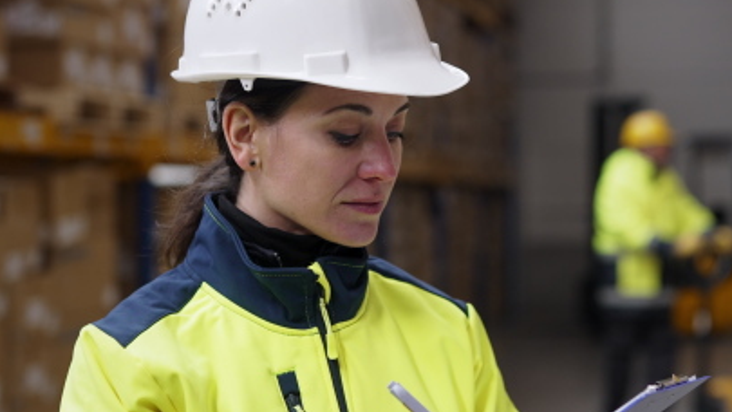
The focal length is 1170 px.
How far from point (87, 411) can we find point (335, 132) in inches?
18.0

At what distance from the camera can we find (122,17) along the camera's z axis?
4902 mm

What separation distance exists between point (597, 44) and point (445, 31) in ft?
15.6

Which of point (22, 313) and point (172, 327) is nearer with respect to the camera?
point (172, 327)

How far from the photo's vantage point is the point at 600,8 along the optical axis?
1438 centimetres

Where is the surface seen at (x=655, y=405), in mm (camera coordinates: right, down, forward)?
(335, 231, 1344)

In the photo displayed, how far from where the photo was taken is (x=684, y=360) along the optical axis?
34.1 feet

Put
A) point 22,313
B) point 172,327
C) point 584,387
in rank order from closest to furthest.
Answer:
1. point 172,327
2. point 22,313
3. point 584,387

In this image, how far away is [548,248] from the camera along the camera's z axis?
47.3 feet

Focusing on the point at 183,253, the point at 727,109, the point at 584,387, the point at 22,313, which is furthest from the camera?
the point at 727,109

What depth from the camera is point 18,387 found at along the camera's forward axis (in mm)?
4307

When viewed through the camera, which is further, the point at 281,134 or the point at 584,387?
the point at 584,387

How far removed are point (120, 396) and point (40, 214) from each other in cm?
332

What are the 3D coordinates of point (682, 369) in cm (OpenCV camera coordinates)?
(268, 139, 982)

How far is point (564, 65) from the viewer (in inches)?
569

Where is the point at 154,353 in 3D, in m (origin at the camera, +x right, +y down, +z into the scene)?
(-0.26, 0.18, 1.43)

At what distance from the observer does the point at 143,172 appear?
212 inches

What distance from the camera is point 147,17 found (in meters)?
5.17

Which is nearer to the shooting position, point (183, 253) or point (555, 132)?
point (183, 253)

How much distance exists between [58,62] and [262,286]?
319cm

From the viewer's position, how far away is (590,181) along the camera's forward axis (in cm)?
1354

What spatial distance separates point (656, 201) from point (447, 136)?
153 inches

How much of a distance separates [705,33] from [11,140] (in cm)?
1138
